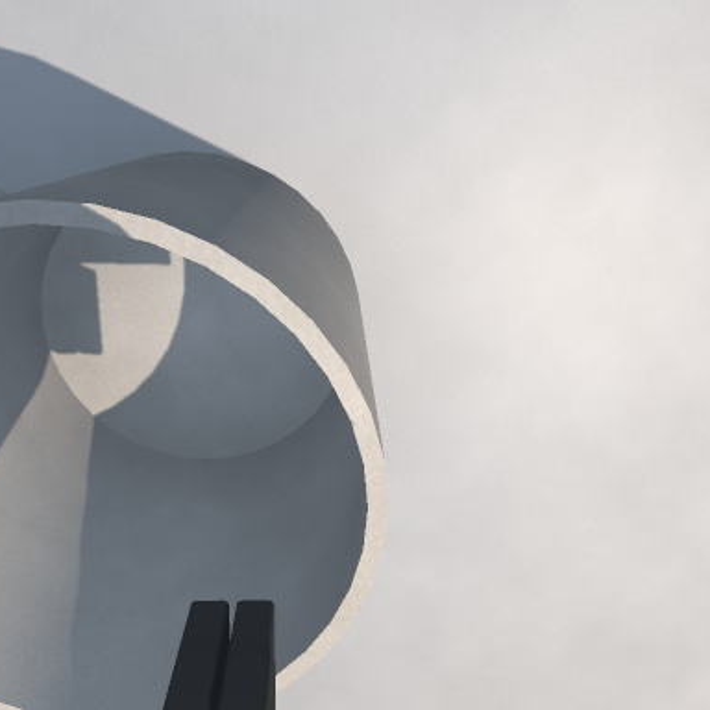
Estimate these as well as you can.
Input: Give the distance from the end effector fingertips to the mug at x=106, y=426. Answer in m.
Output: approx. 0.115 meters
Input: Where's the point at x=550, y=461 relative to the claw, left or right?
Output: right
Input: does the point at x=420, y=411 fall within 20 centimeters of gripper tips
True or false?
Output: true
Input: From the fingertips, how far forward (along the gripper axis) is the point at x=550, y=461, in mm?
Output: approx. 106 millimeters
